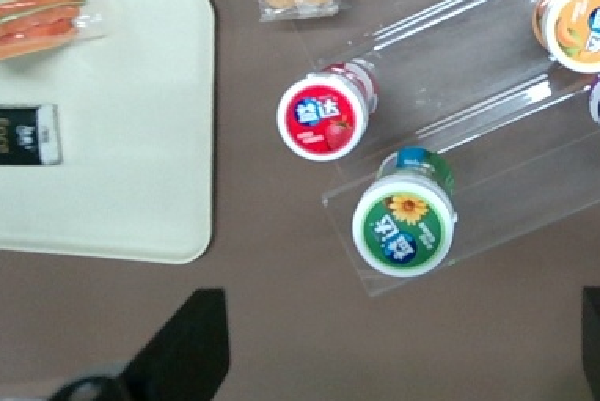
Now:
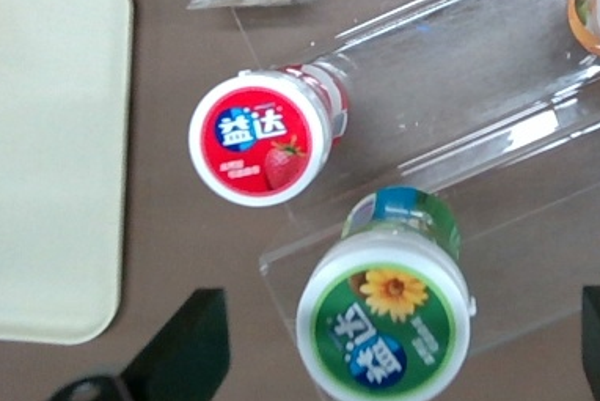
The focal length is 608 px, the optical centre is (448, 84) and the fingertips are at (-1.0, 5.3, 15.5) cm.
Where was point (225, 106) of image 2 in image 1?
[300, 97]
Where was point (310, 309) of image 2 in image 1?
[360, 218]
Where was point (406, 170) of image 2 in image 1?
[420, 135]
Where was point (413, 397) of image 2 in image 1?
[421, 268]
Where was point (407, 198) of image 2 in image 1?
[418, 155]
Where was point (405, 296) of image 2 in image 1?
[415, 210]
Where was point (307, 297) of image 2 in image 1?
[357, 212]
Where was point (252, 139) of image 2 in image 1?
[317, 118]
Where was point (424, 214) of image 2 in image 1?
[430, 165]
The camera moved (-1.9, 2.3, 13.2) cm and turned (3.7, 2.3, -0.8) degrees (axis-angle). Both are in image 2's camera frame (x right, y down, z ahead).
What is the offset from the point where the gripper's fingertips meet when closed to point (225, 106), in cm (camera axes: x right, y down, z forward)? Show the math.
Same point in image 1: (300, 97)
Lens distortion: small
Corrected for the turn = (300, 97) rotated by (-3.7, -2.3, 0.8) degrees = (273, 134)
Disparity in x = 273 - 225 = 48 px
Pixels from centre = 273 - 448 = -175 px
Depth = (focal length * move right - pixels from centre * move ahead) / disparity = (608 * (-1.9) - (-175) * 13.2) / 48 = (-1155.2 - (-2310)) / 48 = 1154.8 / 48 = 24.1 cm
Right of the camera = (x - centre x) * depth / focal length = (225 - 448) * 24.1 / 608 = -8.8 cm
Down from the camera = (y - centre y) * depth / focal length = (106 - 84) * 24.1 / 608 = 0.9 cm
From the fingertips = (right, down, depth) - fingertips = (-8.8, 0.9, 24.1) - (-1.0, 5.3, 15.5) = (-7.8, -4.4, 8.6) cm
Between the fingers? no
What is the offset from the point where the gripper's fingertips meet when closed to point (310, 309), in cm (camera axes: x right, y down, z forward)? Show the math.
Same point in image 1: (360, 218)
Lens distortion: small
Corrected for the turn = (360, 218) rotated by (-3.7, -2.3, 0.8) degrees = (331, 259)
Disparity in y = 259 - 309 = -50 px
Pixels from centre = 259 - 84 = 175 px
Depth = (focal length * move down - pixels from centre * move ahead) / disparity = (608 * 2.3 - 175 * 13.2) / (-50) = (1398.4 - 2310) / (-50) = -911.6 / (-50) = 18.2 cm
Right of the camera = (x - centre x) * depth / focal length = (310 - 448) * 18.2 / 608 = -4.1 cm
Down from the camera = (y - centre y) * depth / focal length = (309 - 84) * 18.2 / 608 = 6.7 cm
From the fingertips = (right, down, depth) - fingertips = (-4.1, 6.7, 18.2) - (-1.0, 5.3, 15.5) = (-3.1, 1.4, 2.7) cm
Between the fingers? no
